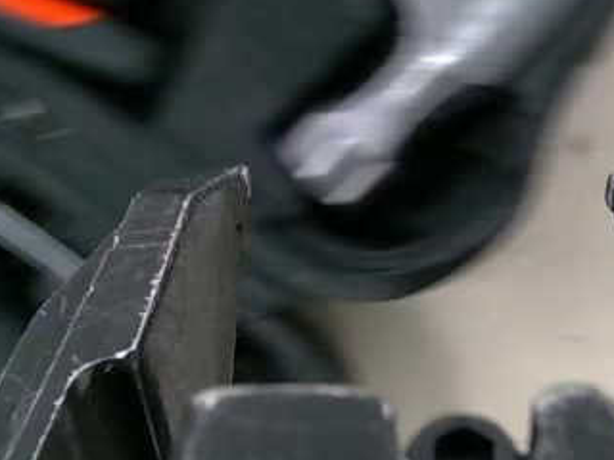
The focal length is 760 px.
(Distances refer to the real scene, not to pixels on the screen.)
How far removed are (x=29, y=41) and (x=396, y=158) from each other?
3.44 inches

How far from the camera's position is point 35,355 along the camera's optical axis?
0.215 feet

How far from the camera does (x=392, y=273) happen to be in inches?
5.73

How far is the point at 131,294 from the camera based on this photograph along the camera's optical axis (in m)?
0.07

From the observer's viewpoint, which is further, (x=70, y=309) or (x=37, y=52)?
(x=37, y=52)

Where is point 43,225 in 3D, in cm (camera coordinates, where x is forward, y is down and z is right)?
(18.1, -0.2, -6.0)

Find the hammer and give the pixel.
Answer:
[505, 2]

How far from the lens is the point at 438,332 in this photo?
163 mm

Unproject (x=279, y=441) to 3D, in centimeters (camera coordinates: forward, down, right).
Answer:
(5.6, 1.5, -0.2)

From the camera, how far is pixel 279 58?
0.16 m

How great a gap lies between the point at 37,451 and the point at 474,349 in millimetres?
114

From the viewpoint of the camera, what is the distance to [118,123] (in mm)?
166

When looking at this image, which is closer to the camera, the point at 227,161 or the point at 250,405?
the point at 250,405

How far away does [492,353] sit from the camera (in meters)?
0.16

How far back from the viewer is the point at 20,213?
18.4cm

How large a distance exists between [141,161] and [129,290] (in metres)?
0.10
